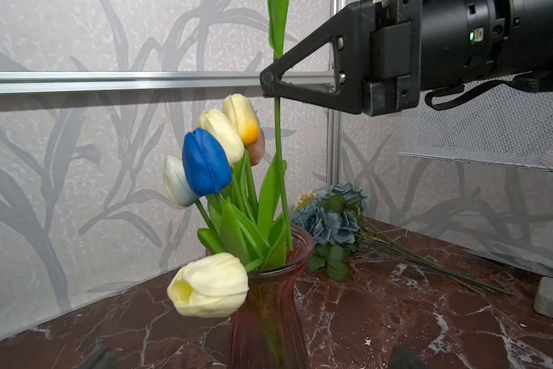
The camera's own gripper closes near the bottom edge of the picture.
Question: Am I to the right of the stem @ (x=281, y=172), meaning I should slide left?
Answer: no

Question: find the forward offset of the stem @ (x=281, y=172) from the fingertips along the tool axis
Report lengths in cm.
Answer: Looks like 17.3 centimetres.

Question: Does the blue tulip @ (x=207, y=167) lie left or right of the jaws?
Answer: Left, that's it.

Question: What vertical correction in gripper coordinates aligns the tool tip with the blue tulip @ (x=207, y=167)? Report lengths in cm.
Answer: The gripper should go 2.5 centimetres up.

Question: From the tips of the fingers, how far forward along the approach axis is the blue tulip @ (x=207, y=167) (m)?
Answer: It's 0.113 metres.

